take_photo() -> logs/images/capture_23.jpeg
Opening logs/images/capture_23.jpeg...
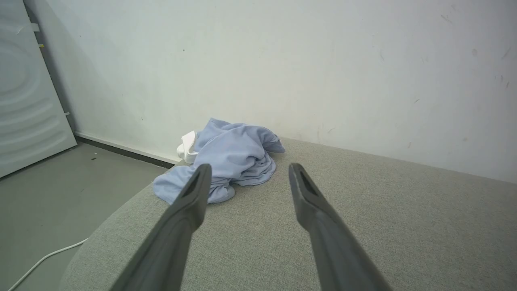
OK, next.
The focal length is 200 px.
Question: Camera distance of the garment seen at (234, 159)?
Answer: about 322 millimetres

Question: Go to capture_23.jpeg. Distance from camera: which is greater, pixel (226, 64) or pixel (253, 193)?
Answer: pixel (226, 64)

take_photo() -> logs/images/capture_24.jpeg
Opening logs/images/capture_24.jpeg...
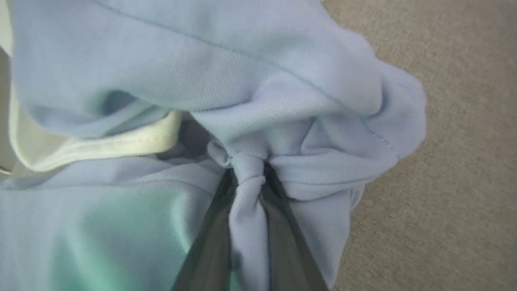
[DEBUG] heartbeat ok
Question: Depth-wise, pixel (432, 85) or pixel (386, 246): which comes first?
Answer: pixel (386, 246)

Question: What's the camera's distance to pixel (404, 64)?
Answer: about 146 millimetres

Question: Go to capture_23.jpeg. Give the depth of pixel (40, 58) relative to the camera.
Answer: about 957 millimetres

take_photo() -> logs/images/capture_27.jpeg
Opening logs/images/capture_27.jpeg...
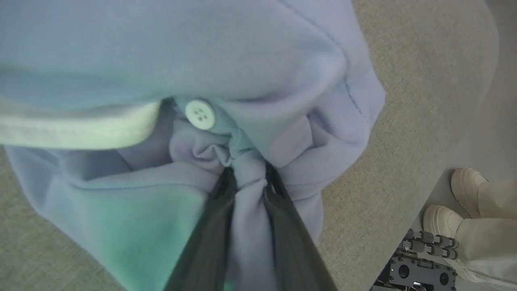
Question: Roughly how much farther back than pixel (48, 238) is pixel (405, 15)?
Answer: about 114 millimetres

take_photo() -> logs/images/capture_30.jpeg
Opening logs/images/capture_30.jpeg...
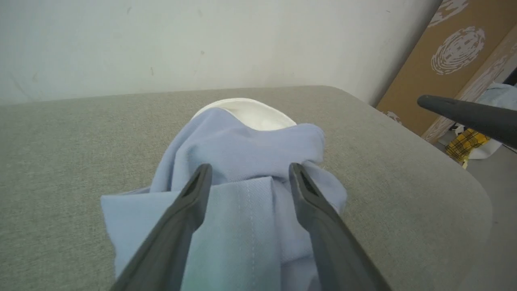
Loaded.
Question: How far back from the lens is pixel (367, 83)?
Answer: about 914 millimetres

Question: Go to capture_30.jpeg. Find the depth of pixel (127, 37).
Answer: about 416 millimetres

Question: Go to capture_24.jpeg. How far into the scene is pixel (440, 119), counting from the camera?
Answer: about 135 millimetres

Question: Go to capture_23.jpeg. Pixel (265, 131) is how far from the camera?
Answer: about 389 millimetres

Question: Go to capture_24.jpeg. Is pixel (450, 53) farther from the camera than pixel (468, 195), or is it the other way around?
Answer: pixel (450, 53)

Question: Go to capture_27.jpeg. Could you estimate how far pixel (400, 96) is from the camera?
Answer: about 181 millimetres

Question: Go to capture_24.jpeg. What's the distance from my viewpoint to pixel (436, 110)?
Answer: about 136 millimetres

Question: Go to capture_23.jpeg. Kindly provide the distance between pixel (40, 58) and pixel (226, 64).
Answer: about 1059 millimetres

